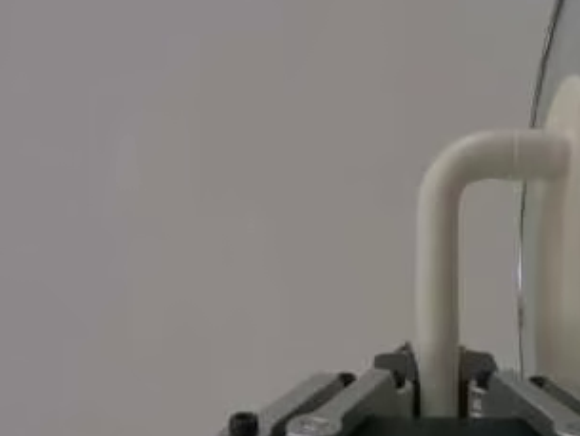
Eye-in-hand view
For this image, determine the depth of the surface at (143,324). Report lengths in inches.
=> around 21.8 inches
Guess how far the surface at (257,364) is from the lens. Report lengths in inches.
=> around 21.1 inches
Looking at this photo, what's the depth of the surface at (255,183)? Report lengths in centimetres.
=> around 54.9 centimetres
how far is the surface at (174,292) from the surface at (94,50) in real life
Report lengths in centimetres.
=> around 22.3 centimetres
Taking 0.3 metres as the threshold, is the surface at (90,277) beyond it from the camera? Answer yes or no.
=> yes
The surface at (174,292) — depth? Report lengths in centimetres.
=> around 55.3 centimetres
